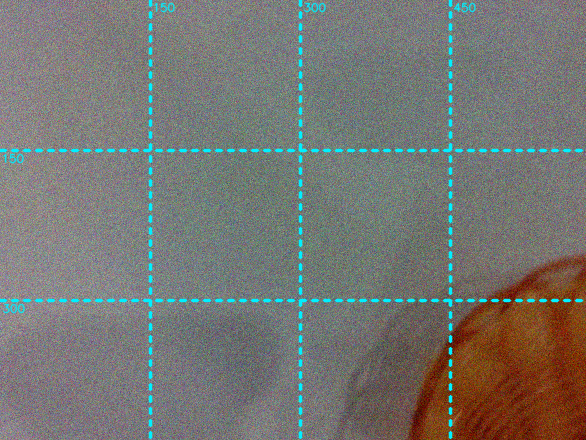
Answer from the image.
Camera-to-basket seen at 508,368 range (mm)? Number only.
224
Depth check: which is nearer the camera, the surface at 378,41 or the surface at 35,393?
surface at 35,393
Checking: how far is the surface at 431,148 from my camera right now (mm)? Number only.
280
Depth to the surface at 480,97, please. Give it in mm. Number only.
296
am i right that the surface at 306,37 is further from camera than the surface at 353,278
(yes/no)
yes
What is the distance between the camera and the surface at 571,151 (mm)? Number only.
287
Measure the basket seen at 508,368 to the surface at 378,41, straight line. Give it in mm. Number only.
179
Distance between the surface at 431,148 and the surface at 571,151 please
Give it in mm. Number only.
73
